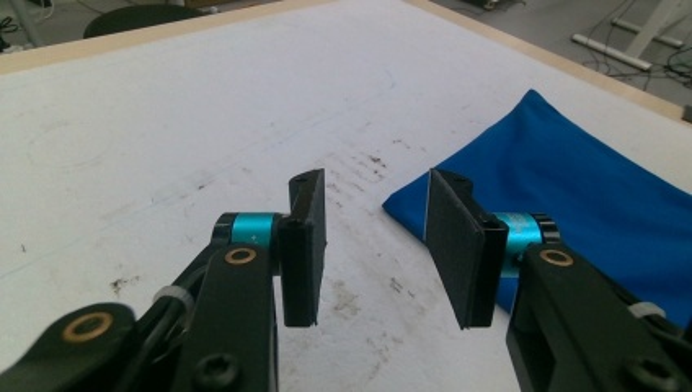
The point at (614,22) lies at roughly 261.3 cm from the camera.
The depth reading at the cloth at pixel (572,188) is 26.4 cm.
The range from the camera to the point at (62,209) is 20.8 cm.
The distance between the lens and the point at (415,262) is 21.1 cm.
